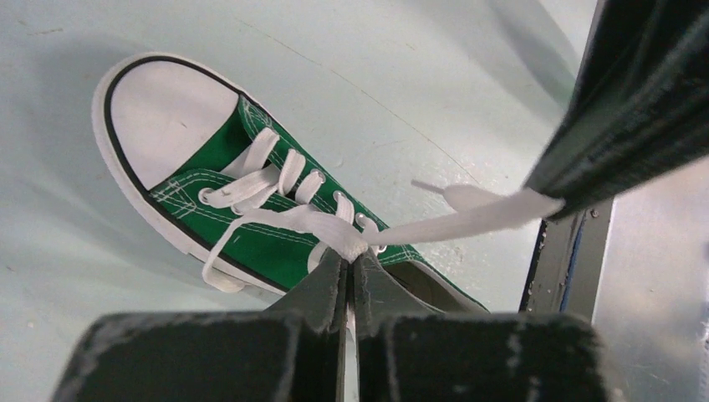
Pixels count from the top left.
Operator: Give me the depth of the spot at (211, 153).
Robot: 186 millimetres from the camera.
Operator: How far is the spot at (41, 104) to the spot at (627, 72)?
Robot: 252 millimetres or so.
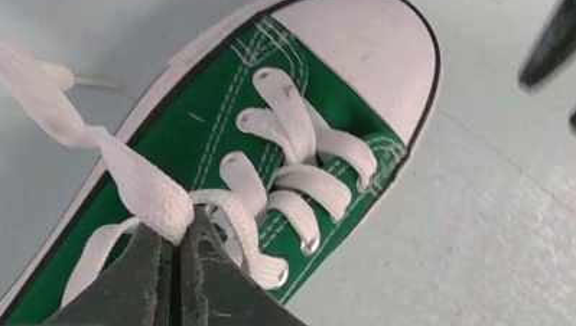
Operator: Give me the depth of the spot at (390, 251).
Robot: 277 millimetres from the camera.
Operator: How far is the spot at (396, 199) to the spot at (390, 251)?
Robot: 23 millimetres or so.
